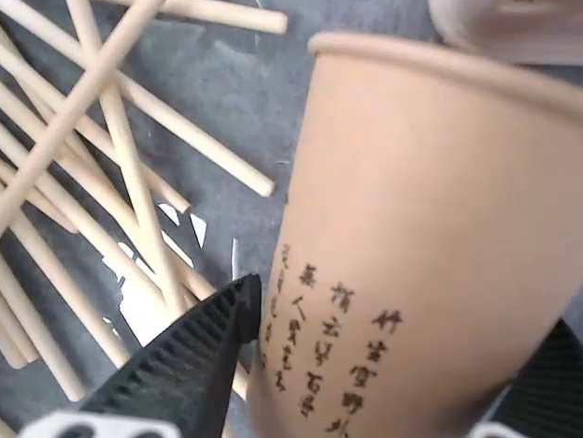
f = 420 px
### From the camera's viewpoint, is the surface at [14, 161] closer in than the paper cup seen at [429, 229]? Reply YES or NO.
NO.

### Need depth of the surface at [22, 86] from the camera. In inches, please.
Estimated at 5.3 in.

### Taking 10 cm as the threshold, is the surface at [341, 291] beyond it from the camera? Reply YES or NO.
NO.

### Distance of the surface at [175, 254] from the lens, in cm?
Approximately 14.1 cm.

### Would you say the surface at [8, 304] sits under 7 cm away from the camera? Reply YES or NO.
NO.

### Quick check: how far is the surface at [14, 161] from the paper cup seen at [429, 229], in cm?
Somewhere around 13.3 cm.

